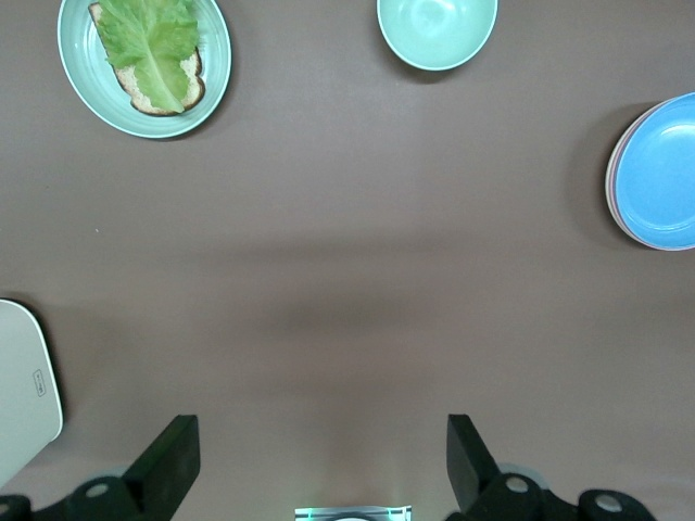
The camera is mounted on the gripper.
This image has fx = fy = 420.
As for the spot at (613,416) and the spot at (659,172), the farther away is the spot at (613,416).
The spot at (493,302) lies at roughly 0.611 metres from the camera.
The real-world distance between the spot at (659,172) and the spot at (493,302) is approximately 0.278 metres.
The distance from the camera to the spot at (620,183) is 0.558 metres.
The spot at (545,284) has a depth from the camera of 0.606 metres.
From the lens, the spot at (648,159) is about 0.553 metres away.
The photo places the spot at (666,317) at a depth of 0.624 metres.
